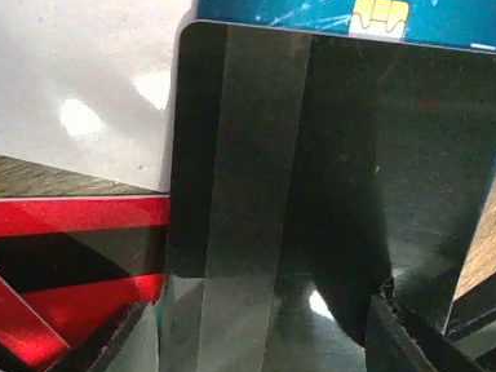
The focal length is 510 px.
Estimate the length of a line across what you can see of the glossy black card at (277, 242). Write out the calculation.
True span ~ 5.3 cm
Endpoints: (169, 233), (464, 258)
Span in the image = sqrt((464 - 169)**2 + (258 - 233)**2) = 296 px
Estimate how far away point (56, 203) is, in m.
0.075
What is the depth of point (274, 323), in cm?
9.5
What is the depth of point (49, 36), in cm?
6.3
